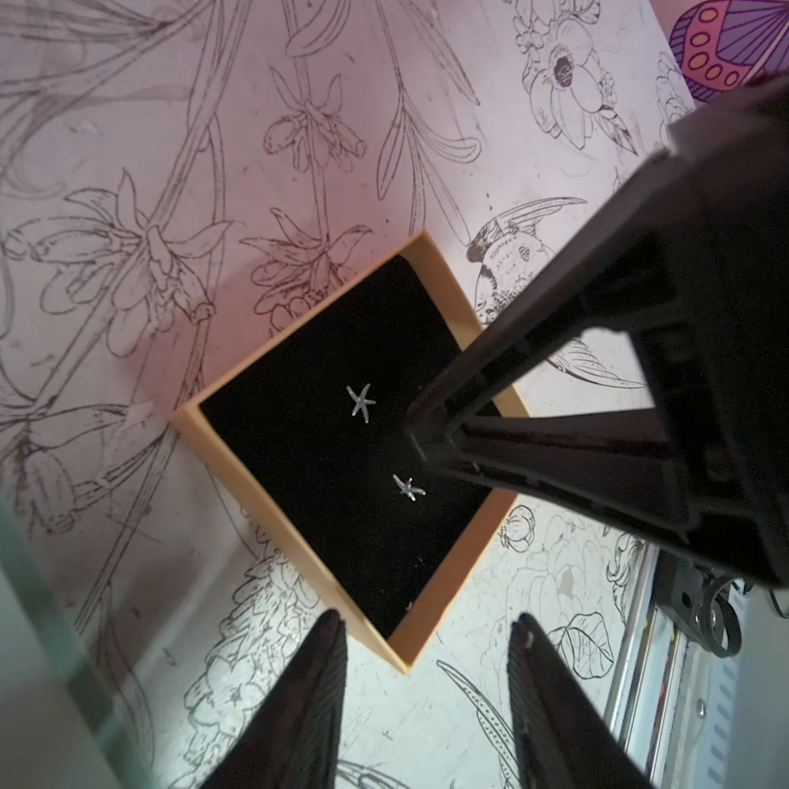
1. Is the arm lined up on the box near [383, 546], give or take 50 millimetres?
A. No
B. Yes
B.
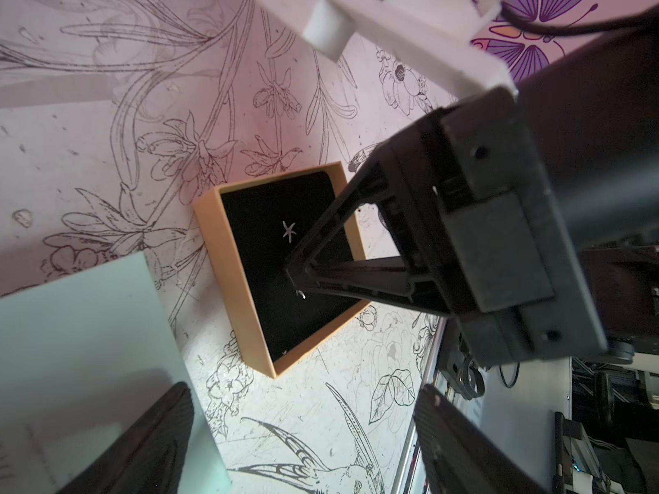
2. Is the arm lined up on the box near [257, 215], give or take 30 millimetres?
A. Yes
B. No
B.
